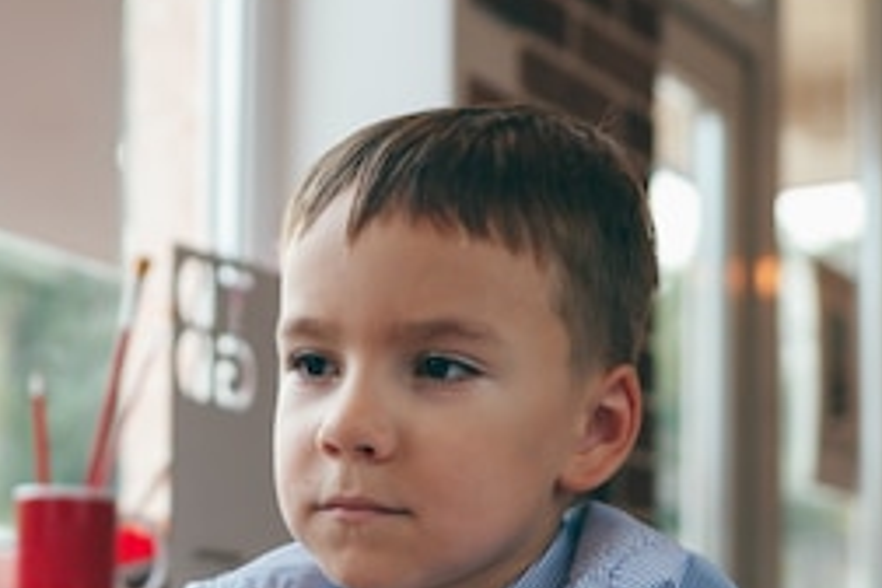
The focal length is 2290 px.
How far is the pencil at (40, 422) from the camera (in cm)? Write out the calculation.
Opposite edges: (36, 372), (43, 485)
True span across the line of sight ~ 9.9 cm
Span in the image = sqrt((43 - 36)**2 + (485 - 372)**2) = 113 px
Depth = focal length * true span / span in the image = 2290 * 9.9 / 113 = 200.6 cm
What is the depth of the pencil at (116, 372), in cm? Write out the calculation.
Opposite edges: (142, 255), (94, 487)
True span across the line of sight ~ 20.9 cm
Span in the image = sqrt((142 - 94)**2 + (487 - 255)**2) = 237 px
Depth = focal length * true span / span in the image = 2290 * 20.9 / 237 = 201.9 cm
